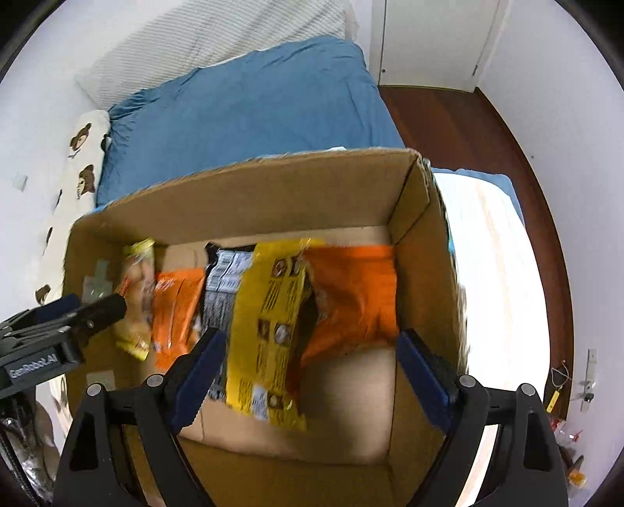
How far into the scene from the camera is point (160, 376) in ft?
0.225

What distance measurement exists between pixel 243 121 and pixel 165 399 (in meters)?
0.887

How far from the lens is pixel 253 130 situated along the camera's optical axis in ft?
2.319

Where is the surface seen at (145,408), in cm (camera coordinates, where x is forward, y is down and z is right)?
(5.2, 4.6, -5.2)

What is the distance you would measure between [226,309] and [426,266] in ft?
0.526

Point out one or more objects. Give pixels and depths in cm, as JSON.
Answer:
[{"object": "open cardboard box", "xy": [241, 195], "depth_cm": 16.1}, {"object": "orange bag", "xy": [175, 308], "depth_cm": 20.9}, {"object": "black-and-yellow bag", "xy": [269, 324], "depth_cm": 17.6}, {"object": "blue sheet", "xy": [241, 101], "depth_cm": 75.4}, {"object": "cream striped blanket", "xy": [495, 273], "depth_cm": 19.0}, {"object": "yellow egg-biscuit bag", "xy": [136, 296], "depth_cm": 20.5}]

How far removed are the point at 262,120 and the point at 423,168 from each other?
77.4cm

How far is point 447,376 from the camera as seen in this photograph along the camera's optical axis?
0.072 meters

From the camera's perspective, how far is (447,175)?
8.80 inches

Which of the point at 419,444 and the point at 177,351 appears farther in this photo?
the point at 177,351

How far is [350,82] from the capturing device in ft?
2.255

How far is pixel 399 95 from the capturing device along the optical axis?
1259mm

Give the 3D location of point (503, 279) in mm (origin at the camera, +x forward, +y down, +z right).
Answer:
(187, 16, 197)

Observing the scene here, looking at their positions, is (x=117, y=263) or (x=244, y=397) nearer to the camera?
(x=244, y=397)

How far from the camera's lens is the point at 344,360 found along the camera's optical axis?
7.92 inches

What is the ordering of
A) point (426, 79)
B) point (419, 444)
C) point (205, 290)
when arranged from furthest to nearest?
point (426, 79)
point (205, 290)
point (419, 444)

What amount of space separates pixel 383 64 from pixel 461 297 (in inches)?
67.59

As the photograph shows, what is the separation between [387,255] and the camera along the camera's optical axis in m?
0.186
